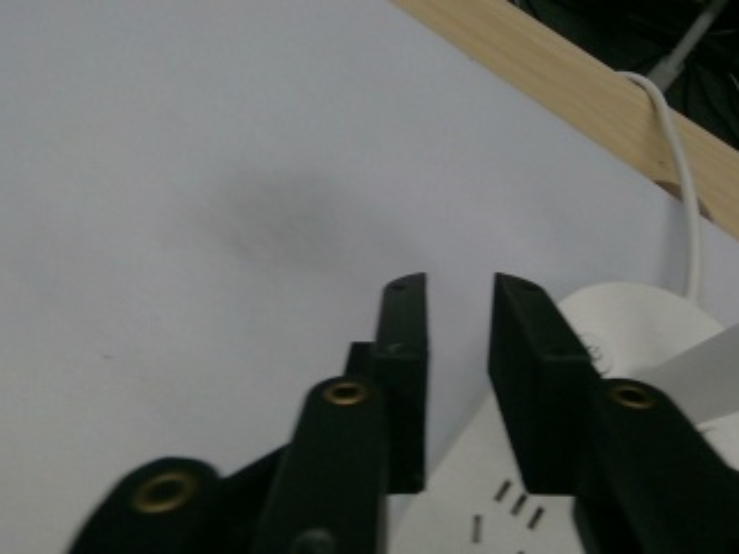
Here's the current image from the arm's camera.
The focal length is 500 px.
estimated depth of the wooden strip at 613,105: 12.7 inches
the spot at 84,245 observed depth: 8.6 inches
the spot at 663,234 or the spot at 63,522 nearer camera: the spot at 63,522
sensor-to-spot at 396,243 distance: 9.2 inches
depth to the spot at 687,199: 9.8 inches
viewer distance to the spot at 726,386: 5.5 inches
